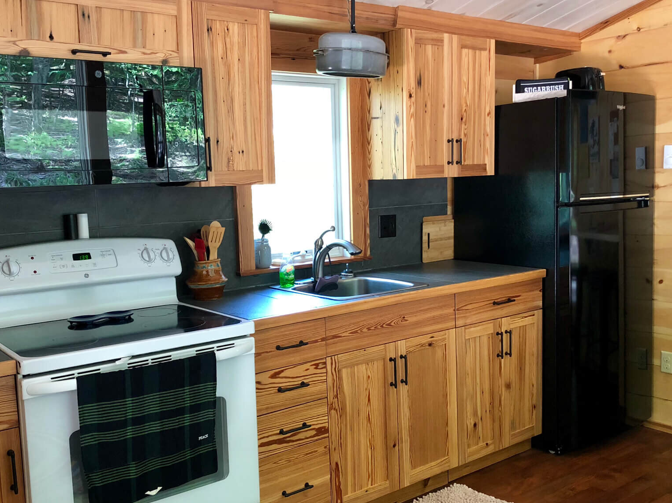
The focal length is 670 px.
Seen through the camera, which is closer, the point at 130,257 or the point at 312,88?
the point at 130,257

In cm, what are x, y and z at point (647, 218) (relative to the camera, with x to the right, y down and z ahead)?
(158, -17, 340)

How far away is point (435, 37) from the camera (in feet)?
10.0

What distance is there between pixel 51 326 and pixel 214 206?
863 millimetres

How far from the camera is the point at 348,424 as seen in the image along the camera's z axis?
2543 millimetres

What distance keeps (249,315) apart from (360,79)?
146 cm

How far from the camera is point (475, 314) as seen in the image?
2958mm

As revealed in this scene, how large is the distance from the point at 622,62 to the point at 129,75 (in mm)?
2598

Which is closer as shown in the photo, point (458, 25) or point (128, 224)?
point (128, 224)

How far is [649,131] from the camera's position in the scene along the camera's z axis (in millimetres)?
3375

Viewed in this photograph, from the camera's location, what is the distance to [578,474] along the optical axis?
299 cm

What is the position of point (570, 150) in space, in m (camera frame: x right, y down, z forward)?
(1.06, -0.46, 3.04)

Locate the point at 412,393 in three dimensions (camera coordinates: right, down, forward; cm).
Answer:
(31, 58, 274)

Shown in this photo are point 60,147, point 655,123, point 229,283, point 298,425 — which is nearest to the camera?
point 60,147

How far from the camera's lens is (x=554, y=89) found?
3124 mm

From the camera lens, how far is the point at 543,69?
12.7 feet

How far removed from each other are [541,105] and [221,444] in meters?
2.06

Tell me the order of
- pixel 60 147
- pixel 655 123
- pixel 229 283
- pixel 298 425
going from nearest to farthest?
1. pixel 60 147
2. pixel 298 425
3. pixel 229 283
4. pixel 655 123

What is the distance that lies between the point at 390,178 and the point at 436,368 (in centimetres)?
89

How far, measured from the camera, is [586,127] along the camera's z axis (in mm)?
3076

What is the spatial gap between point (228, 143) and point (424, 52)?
1077 mm

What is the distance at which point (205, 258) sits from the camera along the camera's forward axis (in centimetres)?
264

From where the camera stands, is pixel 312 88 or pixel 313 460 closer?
pixel 313 460
